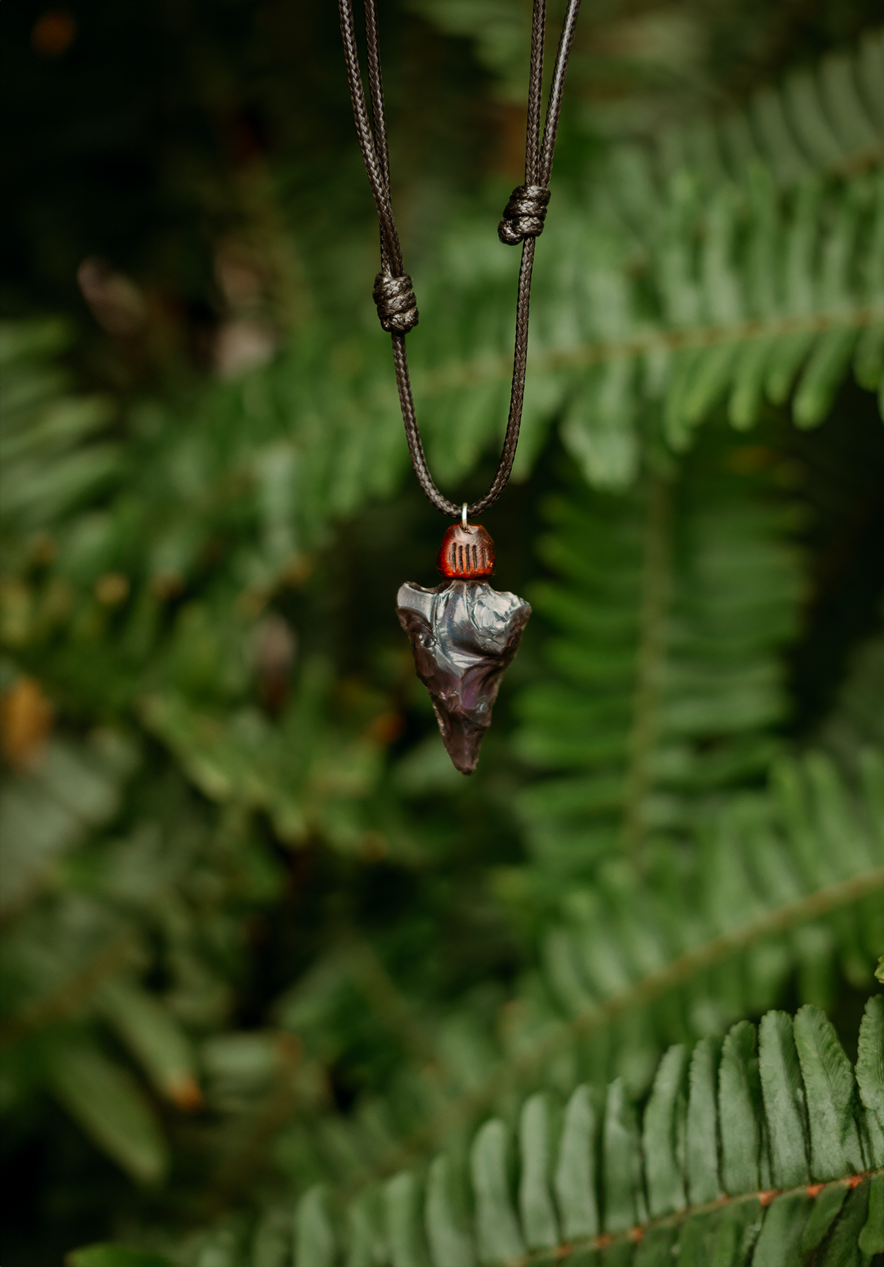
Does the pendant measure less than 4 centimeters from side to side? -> Yes.
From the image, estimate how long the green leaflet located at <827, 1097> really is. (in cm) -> In real life, the green leaflet located at <827, 1097> is about 2.8 centimeters long.
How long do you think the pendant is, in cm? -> Taking its longest dimension, the pendant measures about 5.1 centimeters.
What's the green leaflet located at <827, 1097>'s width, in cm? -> The green leaflet located at <827, 1097> is roughly 0.8 centimeters across.
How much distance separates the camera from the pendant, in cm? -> In camera coordinates, the pendant has a depth of 26.6 centimeters.
